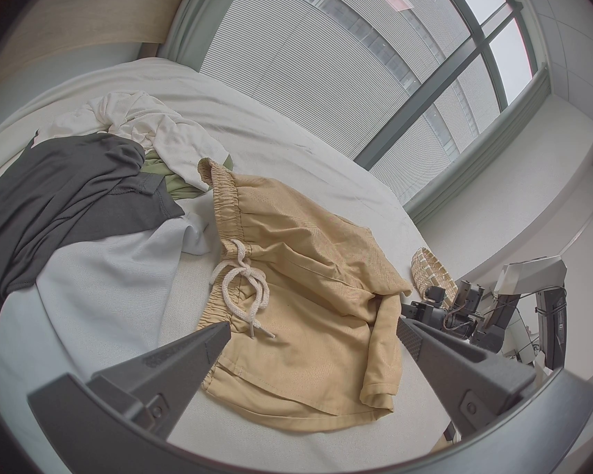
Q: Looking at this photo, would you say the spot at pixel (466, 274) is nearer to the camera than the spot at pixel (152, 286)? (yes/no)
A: No
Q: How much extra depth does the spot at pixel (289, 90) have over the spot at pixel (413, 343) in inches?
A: 33.6 inches
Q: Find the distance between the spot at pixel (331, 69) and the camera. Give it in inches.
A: 33.0 inches
